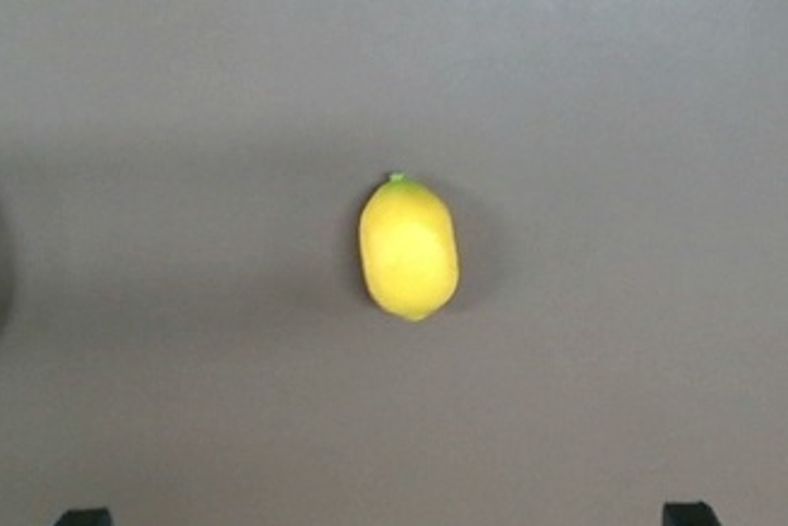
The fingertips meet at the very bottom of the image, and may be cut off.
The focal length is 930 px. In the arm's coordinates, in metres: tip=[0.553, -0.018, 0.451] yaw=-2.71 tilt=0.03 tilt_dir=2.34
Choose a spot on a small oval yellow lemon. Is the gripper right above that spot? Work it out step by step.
Small oval yellow lemon: pixel (407, 222)
Where the gripper would land: (421, 170)
Offset right in the image ≈ -0.009 m
Offset up in the image ≈ -0.024 m
Image right, in the arm's axes = (cos(yaw), sin(yaw)) = (cos(-2.71), sin(-2.71)) = (-0.908, -0.418)
Image up, in the arm's axes = (-sin(yaw), cos(yaw)) = (0.418, -0.908)
Move = offset right · image right + offset up · image up = -0.009 · (-0.908, -0.418) + (-0.024) · (0.418, -0.908) = (-0.002, 0.026) m
Goal = tip + move = (0.553, -0.018) + (-0.002, 0.026) = (0.551, 0.008) m
Distance to move = √((-0.002)² + 0.026²) = 0.026 m
Lined up (within 0.02 m)? 0.026 ≥ 0.02, so no
